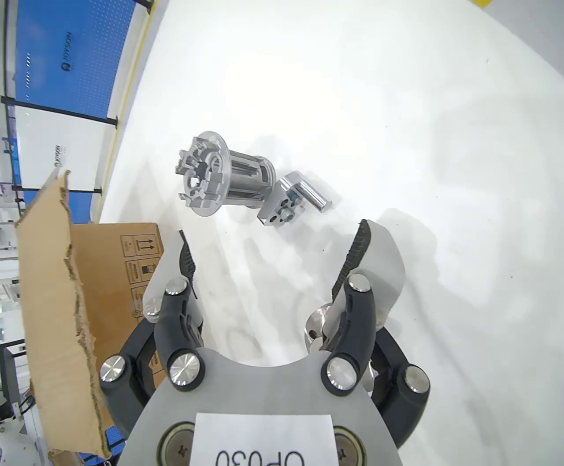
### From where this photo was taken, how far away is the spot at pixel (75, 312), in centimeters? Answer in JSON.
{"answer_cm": 15.9}

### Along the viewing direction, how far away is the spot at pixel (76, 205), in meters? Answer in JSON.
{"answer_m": 3.408}

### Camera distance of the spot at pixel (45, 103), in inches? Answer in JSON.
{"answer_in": 83.7}

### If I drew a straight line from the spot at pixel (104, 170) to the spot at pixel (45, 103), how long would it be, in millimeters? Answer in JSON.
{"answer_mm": 1188}

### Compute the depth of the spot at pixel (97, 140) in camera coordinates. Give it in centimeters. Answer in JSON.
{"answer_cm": 275.3}

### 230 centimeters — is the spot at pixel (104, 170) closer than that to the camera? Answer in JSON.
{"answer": false}

